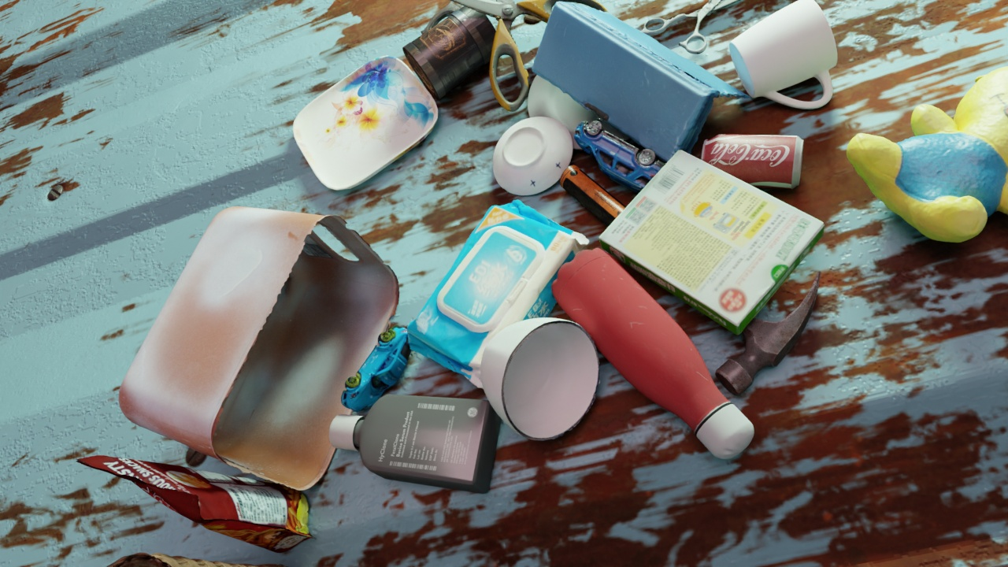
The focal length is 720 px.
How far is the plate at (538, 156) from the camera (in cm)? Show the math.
Edges: (493, 156), (572, 156)
True size across the view ≈ 9.4 cm
Size in pixels = 572 - 493 = 79 px
Depth = focal length * true size / size in pixels = 720 * 9.4 / 79 = 85.7 cm
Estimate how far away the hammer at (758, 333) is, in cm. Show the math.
Edges: (558, 181), (818, 296)
True size across the view ≈ 29.4 cm
Size in pixels = sqrt((818 - 558)^2 + (296 - 181)^2) = 284 px
Depth = focal length * true size / size in pixels = 720 * 29.4 / 284 = 74.5 cm
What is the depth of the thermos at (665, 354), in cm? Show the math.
Edges: (565, 264), (748, 446)
True size across the view ≈ 24.4 cm
Size in pixels = sqrt((748 - 565)^2 + (446 - 264)^2) = 258 px
Depth = focal length * true size / size in pixels = 720 * 24.4 / 258 = 68.1 cm
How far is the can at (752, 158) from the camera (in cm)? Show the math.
Edges: (701, 154), (801, 162)
True size across the view ≈ 10.5 cm
Size in pixels = sqrt((801 - 701)^2 + (162 - 154)^2) = 100 px
Depth = focal length * true size / size in pixels = 720 * 10.5 / 100 = 75.6 cm
